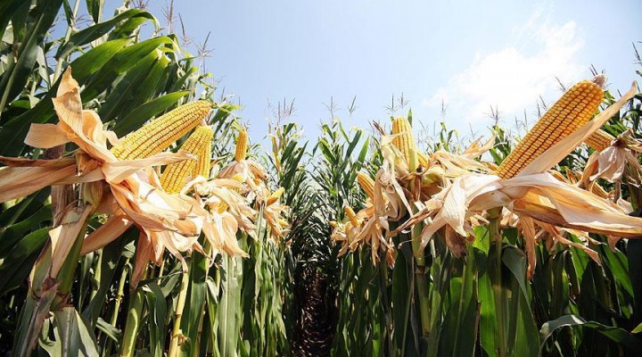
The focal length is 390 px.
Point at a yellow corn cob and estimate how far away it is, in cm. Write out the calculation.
Pixel: (554, 126)
Edges: (499, 176), (600, 78)
Size in pixels = √((600 - 499)² + (176 - 78)²) = 141 px
Actual size ≈ 16.0 cm
Distance = focal length × actual size / size in pixels = 390 × 16.0 / 141 = 44.3 cm
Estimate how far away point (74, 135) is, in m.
0.327
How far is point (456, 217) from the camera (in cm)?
39.7
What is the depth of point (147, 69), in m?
0.470
